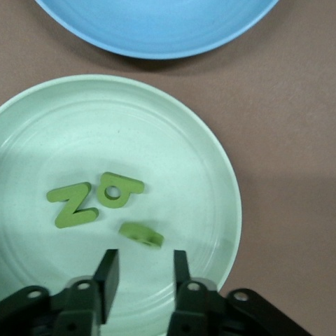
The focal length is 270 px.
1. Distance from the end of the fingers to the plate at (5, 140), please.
roughly 129mm
